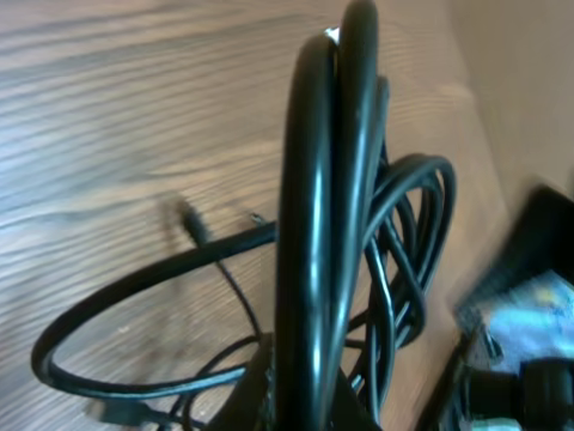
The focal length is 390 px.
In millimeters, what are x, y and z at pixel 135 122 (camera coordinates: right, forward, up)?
(-101, 263, 62)

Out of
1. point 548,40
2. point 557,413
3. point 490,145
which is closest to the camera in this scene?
point 557,413

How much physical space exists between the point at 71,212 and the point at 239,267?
12.5cm

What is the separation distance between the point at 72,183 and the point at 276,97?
0.21 m

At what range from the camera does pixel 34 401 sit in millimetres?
196

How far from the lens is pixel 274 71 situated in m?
0.38

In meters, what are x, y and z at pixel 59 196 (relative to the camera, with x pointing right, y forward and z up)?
(-0.128, 0.221, 0.010)

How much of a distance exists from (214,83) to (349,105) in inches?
11.04

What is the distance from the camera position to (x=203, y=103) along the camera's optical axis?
1.009 ft

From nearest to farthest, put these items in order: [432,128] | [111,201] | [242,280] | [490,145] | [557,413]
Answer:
[111,201] < [242,280] < [557,413] < [432,128] < [490,145]

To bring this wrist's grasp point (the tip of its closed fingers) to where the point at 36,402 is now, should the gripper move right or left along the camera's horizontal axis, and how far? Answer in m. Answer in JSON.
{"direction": "left", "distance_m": 0.128}

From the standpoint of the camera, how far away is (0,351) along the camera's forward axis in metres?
0.19

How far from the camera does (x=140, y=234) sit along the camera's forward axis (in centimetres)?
25.2

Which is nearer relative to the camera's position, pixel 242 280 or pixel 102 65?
pixel 102 65

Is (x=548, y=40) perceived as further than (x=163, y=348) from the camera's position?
Yes

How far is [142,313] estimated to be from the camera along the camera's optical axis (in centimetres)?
24.3

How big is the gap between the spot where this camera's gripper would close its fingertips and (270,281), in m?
0.23

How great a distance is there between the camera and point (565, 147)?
810 millimetres

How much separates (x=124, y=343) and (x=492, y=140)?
0.91 metres

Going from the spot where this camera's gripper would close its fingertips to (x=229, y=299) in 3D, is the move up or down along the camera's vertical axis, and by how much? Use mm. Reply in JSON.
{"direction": "down", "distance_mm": 29}

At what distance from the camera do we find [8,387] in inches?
7.49

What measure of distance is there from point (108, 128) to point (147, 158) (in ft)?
0.10

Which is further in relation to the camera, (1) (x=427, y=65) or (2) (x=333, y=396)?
(1) (x=427, y=65)

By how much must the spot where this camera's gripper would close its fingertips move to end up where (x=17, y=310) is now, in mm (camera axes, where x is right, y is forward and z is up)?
(-138, 103, -14)

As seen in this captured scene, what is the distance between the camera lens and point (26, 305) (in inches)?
7.92

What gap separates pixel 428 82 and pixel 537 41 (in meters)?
0.32

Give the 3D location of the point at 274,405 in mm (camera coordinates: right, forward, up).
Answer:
(-2, 60, -29)
